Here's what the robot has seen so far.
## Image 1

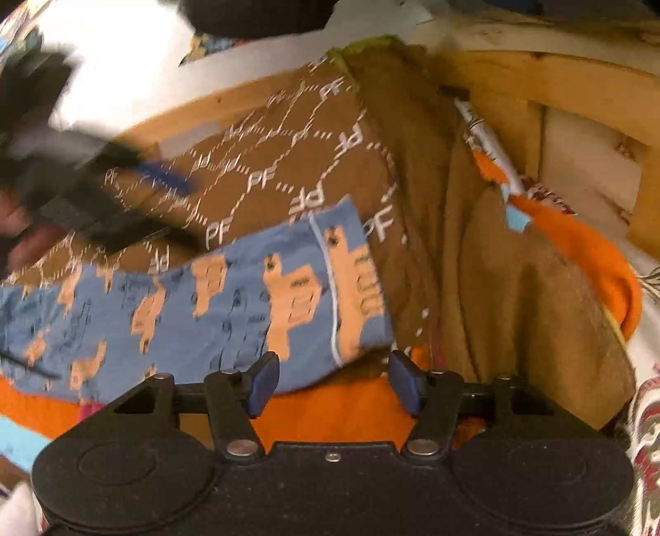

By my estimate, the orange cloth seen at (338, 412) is 6.1 inches from the camera.
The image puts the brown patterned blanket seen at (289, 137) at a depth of 13.0 inches.
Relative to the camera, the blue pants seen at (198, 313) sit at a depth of 10.2 inches.
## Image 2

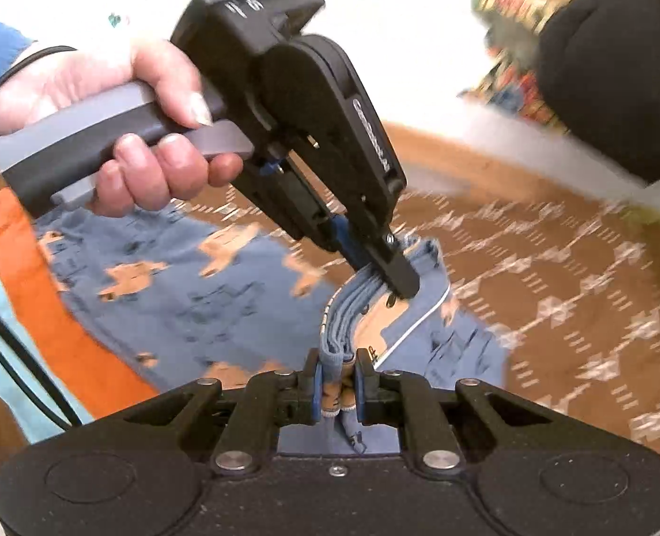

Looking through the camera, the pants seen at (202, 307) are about 11.8 inches away.
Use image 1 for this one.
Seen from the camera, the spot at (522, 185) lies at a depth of 8.5 inches.
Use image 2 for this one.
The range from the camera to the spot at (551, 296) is 11.8 inches.
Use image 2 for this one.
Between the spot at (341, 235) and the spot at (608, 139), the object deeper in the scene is the spot at (608, 139).
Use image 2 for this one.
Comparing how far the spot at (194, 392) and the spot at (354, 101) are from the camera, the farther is the spot at (354, 101).
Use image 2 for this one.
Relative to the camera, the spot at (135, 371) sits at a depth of 8.7 inches.
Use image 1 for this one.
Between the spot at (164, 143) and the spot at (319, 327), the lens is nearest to the spot at (319, 327).
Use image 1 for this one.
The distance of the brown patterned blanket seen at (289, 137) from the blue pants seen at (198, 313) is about 8.7 inches.
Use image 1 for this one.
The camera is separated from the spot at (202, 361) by 8.6 inches.
